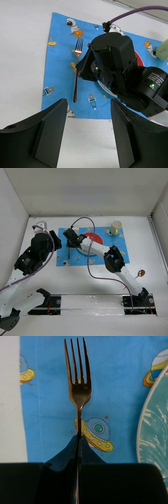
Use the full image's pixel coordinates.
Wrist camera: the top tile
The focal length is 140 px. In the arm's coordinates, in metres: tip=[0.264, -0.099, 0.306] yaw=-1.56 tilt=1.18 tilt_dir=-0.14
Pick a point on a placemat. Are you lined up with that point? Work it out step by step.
Placemat: at (59, 63)
Where the gripper would land if it went straight down: (59, 115)
Offset right in the image ≈ -0.010 m
Offset up in the image ≈ 0.168 m
Image right, in the arm's axes = (cos(yaw), sin(yaw)) = (cos(-1.56), sin(-1.56)) = (0.011, -1.000)
Image up, in the arm's axes = (-sin(yaw), cos(yaw)) = (1.000, 0.011)
Move = offset right · image right + offset up · image up = -0.010 · (0.011, -1.000) + 0.168 · (1.000, 0.011) = (0.168, 0.012) m
New position = tip + move = (0.264, -0.099) + (0.168, 0.012) = (0.432, -0.087) m
Distance to move = √(0.168² + 0.012²) = 0.168 m
Lined up (within 0.02 m)? 0.168 ≥ 0.02, so no
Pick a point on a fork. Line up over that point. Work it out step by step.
Fork: at (75, 88)
Where the gripper would land if it went straight down: (59, 115)
Offset right in the image ≈ 0.046 m
Offset up in the image ≈ 0.088 m
Image right, in the arm's axes = (cos(yaw), sin(yaw)) = (cos(-1.56), sin(-1.56)) = (0.011, -1.000)
Image up, in the arm's axes = (-sin(yaw), cos(yaw)) = (1.000, 0.011)
Move = offset right · image right + offset up · image up = 0.046 · (0.011, -1.000) + 0.088 · (1.000, 0.011) = (0.089, -0.045) m
New position = tip + move = (0.264, -0.099) + (0.089, -0.045) = (0.353, -0.144) m
Distance to move = √(0.089² + (-0.045)²) = 0.100 m
Lined up before moving (within 0.02 m)? 0.100 ≥ 0.02, so no
